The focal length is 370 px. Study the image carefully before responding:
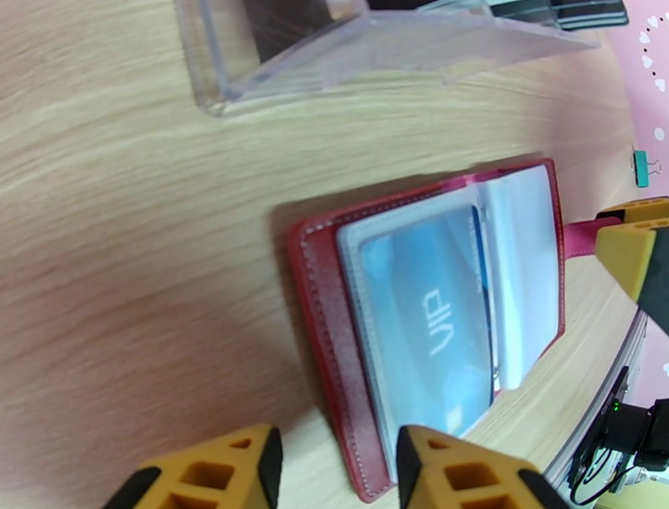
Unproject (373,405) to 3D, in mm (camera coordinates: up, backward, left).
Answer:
(-46, -103, -12)

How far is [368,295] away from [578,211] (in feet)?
0.64

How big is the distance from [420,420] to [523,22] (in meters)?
0.12

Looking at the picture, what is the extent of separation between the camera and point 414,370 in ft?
0.35

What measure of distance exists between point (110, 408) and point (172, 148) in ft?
0.22

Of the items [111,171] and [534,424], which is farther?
[534,424]

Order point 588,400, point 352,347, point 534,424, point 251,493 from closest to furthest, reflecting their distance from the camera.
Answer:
1. point 251,493
2. point 352,347
3. point 534,424
4. point 588,400

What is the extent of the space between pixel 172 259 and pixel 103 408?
0.141 ft

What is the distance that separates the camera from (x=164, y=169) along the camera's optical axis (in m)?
0.08

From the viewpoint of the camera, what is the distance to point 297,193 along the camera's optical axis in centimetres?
9.7

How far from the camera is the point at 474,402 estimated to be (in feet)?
0.42

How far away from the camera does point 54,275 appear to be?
0.06 meters

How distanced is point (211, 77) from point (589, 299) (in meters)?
0.29

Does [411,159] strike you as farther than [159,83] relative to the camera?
Yes

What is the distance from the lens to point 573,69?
213 millimetres

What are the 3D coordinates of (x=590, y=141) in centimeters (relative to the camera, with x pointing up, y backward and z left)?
(9.2, -22.5, -20.7)

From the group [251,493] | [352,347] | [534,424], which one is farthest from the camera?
[534,424]

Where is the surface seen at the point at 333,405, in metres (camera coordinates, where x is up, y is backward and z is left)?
(-0.044, -0.101, 0.000)

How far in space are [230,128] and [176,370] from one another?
6.2cm

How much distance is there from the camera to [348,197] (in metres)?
0.10

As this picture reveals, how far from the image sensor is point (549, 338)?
0.17 m

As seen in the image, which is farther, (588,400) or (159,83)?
(588,400)

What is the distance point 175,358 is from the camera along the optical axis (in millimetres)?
81
